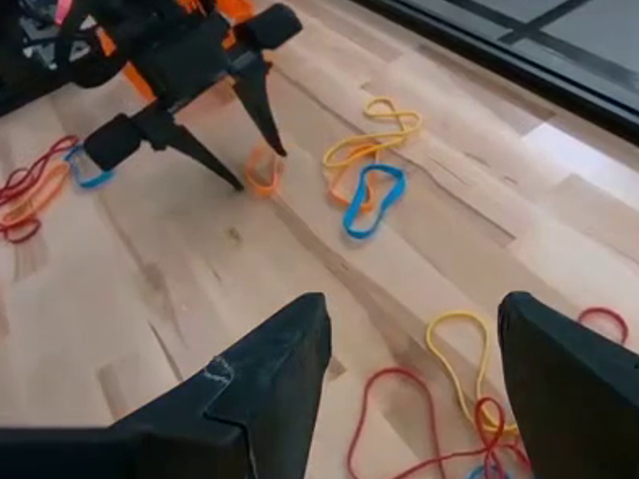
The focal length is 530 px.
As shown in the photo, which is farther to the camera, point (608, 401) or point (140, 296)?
point (140, 296)

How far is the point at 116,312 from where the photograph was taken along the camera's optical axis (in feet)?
1.297

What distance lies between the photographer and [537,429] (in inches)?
3.36

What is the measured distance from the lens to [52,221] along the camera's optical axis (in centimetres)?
48.2

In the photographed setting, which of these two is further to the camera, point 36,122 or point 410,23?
point 36,122

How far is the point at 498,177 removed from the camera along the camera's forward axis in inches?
15.20

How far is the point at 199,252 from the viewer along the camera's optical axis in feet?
1.360

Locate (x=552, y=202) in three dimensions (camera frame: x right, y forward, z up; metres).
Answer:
(0.164, 0.359, 0.026)

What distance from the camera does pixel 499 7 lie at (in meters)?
2.053

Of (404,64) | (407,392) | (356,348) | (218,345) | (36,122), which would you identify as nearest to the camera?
(407,392)

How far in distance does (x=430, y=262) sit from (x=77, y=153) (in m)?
0.377

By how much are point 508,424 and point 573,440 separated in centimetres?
22.1

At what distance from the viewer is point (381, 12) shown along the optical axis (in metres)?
0.577

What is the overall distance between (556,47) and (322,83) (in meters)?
1.633

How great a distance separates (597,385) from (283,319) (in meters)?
0.049

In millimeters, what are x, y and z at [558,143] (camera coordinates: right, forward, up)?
(185, 392, 74)

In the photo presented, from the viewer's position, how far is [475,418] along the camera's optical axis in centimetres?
27.9
